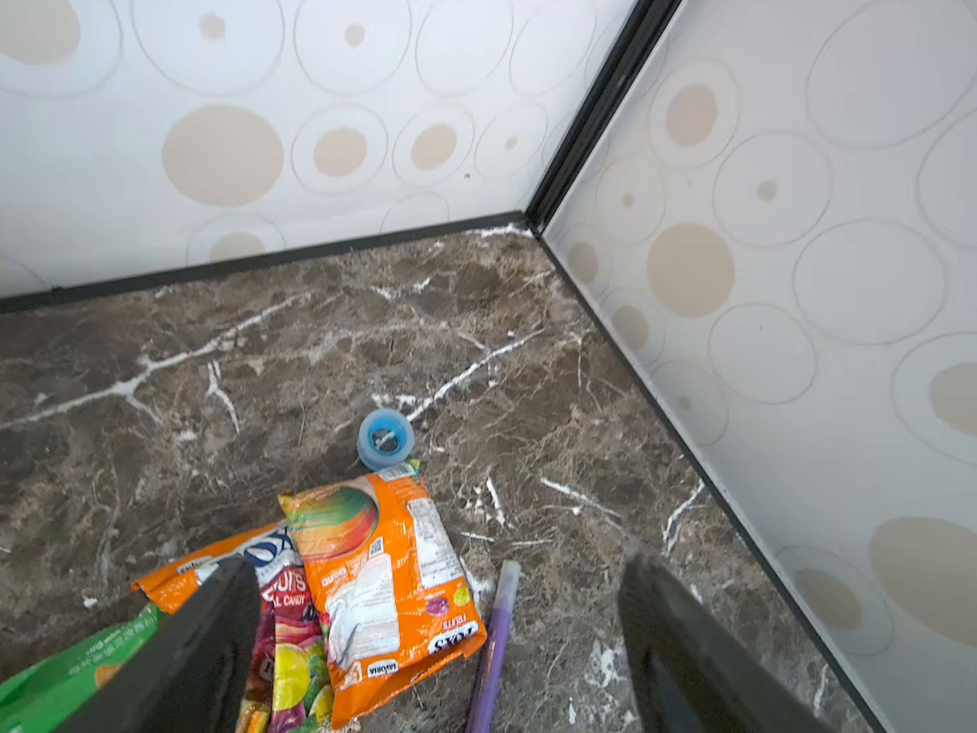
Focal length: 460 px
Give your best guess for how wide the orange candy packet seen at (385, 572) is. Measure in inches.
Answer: approximately 4.3 inches
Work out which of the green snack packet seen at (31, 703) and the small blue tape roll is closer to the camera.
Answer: the green snack packet
